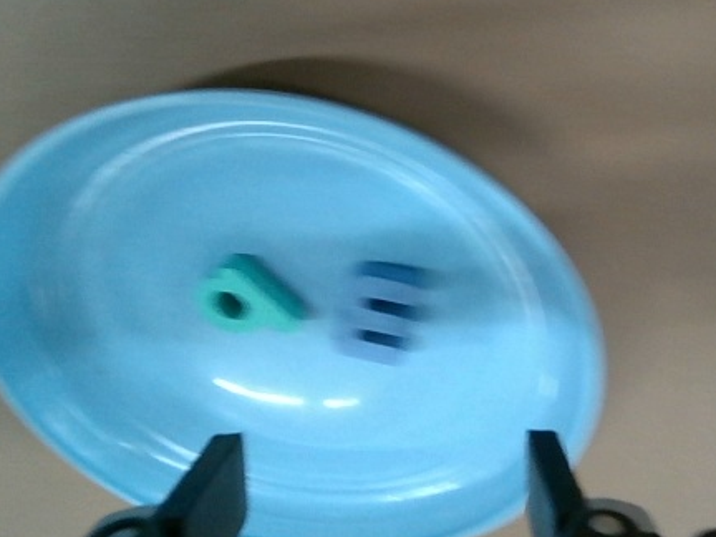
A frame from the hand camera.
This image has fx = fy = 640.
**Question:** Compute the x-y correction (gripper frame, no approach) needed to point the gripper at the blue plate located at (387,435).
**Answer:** left by 0.2 in, then down by 1.1 in

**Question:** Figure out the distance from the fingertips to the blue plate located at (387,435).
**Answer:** about 3.2 in

